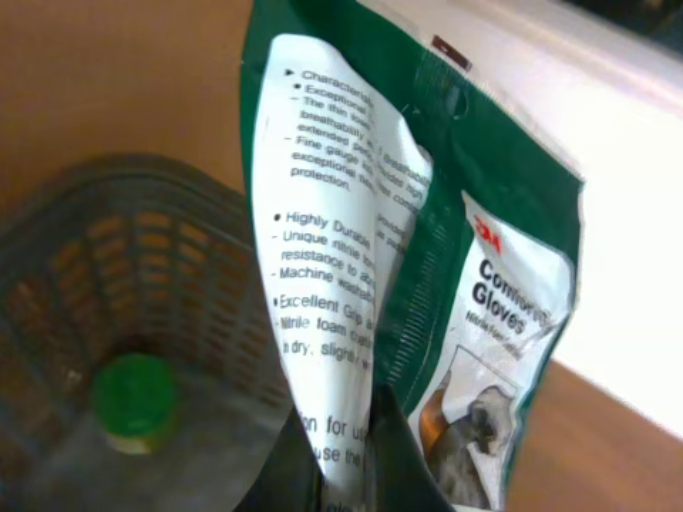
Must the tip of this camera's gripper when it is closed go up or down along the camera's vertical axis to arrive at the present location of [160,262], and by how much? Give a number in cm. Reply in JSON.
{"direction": "up", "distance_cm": 2.8}

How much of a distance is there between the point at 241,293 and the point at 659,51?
1.381 feet

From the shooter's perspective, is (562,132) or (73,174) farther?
(562,132)

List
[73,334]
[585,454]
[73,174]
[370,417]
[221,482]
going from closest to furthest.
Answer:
[370,417], [73,174], [73,334], [221,482], [585,454]

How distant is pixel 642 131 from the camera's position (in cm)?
45.5

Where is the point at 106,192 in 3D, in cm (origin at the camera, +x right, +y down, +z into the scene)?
(-17.2, -4.6, 33.2)

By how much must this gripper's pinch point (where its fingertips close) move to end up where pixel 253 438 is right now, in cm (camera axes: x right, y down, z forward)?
(-8.8, 15.4, 37.7)

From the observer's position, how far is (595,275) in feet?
1.873

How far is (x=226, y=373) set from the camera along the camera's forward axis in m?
0.476

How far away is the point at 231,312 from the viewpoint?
0.410m

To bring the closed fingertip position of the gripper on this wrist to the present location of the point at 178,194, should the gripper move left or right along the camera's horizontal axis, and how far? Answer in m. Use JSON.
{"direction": "left", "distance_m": 0.121}

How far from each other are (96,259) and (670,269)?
58.3cm

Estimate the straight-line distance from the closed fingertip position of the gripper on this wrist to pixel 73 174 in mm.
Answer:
304

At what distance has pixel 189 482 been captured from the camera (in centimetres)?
43.3

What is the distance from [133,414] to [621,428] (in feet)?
2.046

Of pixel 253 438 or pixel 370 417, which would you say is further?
pixel 253 438

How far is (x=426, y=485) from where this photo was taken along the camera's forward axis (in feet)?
0.212

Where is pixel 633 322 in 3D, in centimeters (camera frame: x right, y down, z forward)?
(36.7, 8.3, 58.1)

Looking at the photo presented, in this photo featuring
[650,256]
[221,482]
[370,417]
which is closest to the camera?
[370,417]

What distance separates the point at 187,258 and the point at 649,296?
0.524 meters

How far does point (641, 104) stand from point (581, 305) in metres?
0.268

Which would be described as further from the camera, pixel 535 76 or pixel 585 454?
pixel 585 454

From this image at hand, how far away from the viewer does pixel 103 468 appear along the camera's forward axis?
0.421 m

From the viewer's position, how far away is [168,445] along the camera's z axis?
447 millimetres

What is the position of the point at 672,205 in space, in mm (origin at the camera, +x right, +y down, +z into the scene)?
(342, -52, 479)

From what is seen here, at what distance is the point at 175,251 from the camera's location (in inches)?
15.06

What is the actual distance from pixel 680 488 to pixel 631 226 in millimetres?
367
